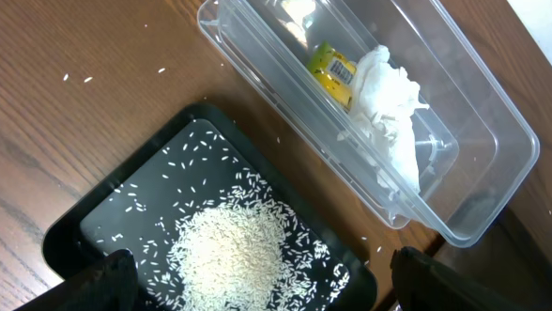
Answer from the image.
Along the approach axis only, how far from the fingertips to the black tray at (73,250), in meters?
The black tray at (73,250) is 0.136 meters ahead.
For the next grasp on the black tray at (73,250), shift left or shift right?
Should be left.
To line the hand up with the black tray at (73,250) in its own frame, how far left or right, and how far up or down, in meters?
Shift 0.169 meters left and 0.123 meters down.
